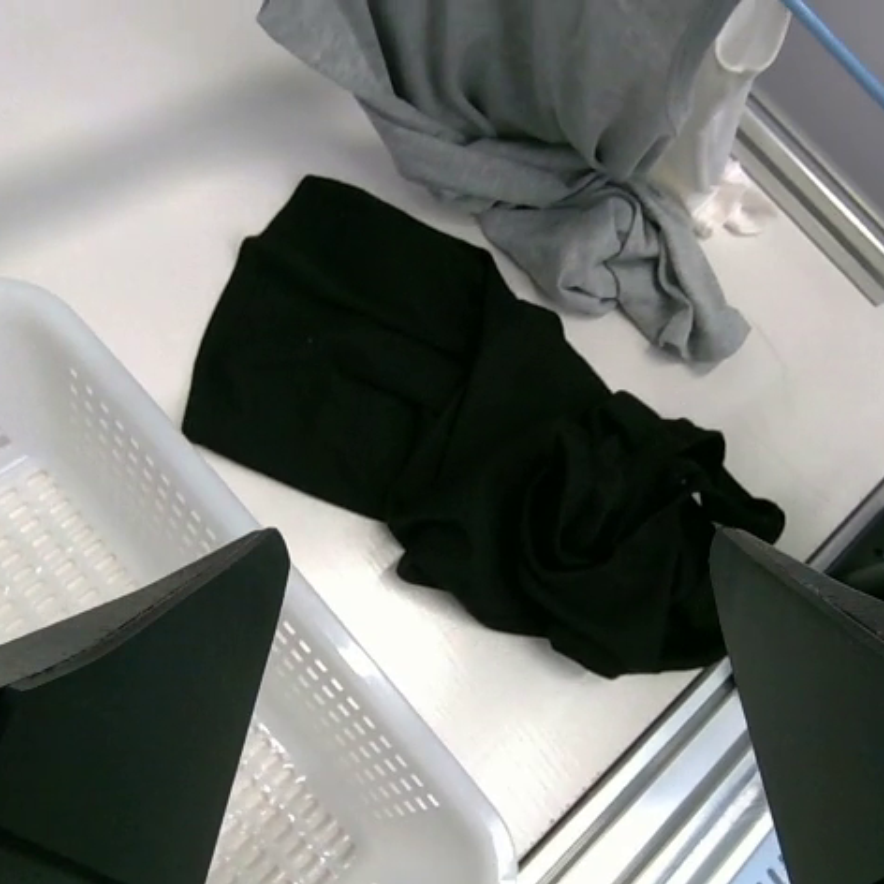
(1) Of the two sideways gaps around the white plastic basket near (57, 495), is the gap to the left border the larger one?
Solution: No.
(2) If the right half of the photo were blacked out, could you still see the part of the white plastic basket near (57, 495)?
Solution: Yes.
